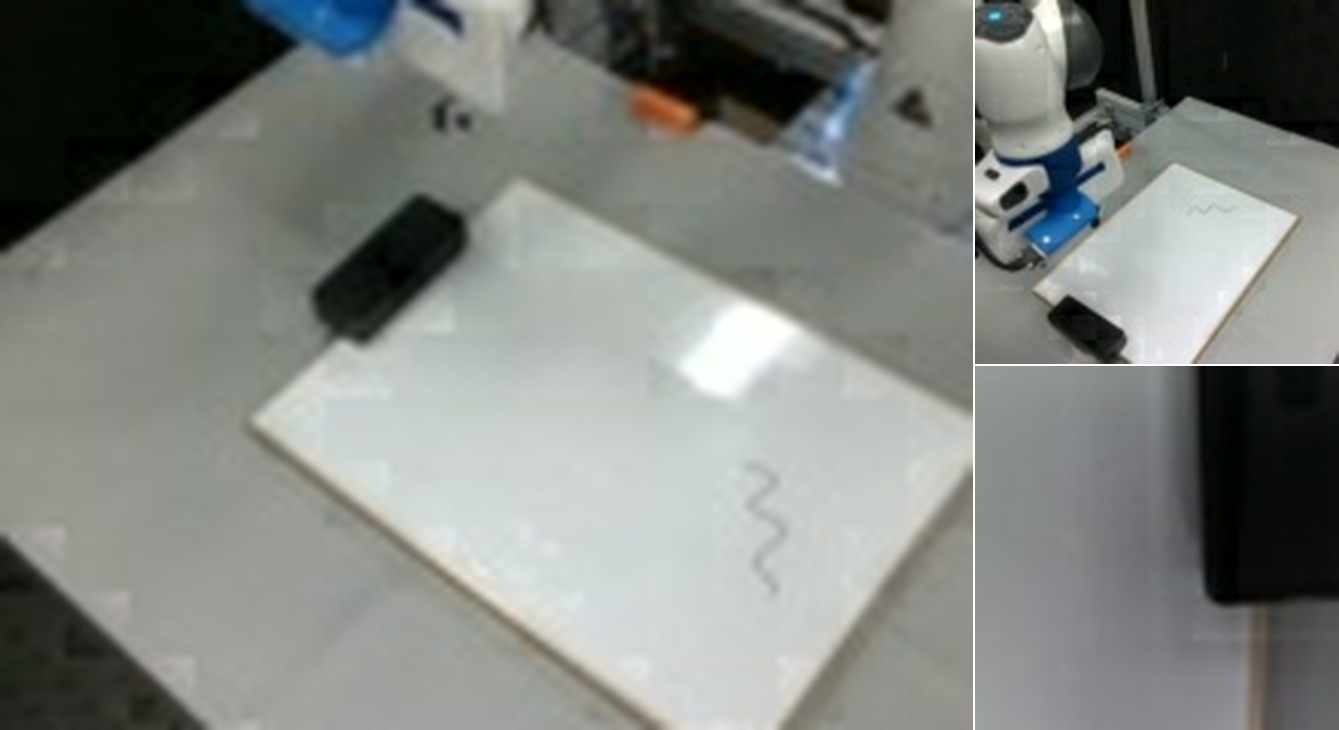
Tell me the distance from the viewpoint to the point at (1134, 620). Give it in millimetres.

Approximately 261 mm

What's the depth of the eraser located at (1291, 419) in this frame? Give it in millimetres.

Approximately 208 mm

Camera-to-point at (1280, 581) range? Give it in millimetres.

Approximately 221 mm

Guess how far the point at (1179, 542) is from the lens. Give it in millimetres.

Approximately 254 mm

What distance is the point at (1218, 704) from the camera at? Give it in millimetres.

Approximately 268 mm

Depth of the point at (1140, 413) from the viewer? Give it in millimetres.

Approximately 244 mm

